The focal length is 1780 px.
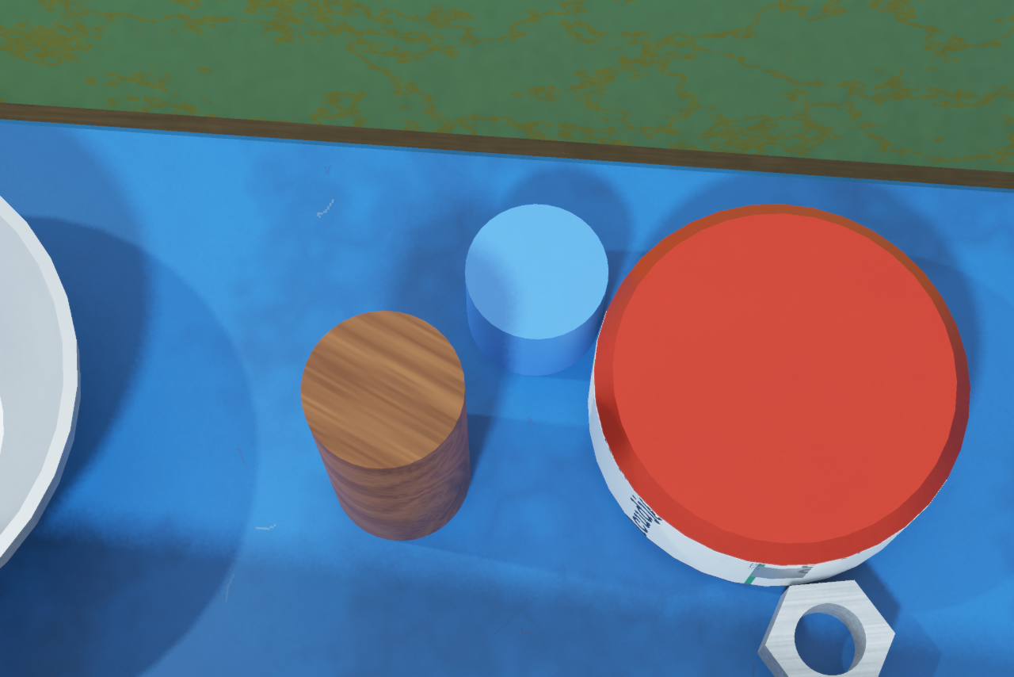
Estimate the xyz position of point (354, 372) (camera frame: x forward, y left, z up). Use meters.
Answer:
(0.359, 0.031, -0.007)

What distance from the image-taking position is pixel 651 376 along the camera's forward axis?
0.398 metres

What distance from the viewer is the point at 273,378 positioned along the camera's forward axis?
1.424 feet

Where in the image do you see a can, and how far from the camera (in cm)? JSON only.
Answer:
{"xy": [776, 394], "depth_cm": 39.7}

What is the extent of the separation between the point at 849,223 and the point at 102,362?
0.599ft

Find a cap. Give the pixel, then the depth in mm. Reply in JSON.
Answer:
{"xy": [535, 288], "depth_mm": 410}

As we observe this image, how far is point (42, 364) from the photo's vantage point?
41.6cm

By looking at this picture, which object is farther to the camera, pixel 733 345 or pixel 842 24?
pixel 842 24

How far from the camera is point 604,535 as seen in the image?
0.422 metres

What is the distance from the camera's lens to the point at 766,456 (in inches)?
15.45

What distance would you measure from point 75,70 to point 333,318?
85.0 cm

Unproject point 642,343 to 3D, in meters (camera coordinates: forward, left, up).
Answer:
(0.400, -0.031, -0.001)

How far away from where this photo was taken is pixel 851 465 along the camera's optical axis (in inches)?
15.43

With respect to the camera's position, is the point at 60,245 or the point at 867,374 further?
the point at 60,245

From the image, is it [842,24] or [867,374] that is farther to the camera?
[842,24]

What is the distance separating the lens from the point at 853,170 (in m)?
1.275

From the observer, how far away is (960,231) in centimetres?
44.6

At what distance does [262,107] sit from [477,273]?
882mm

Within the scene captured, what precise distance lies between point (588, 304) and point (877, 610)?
0.095 meters
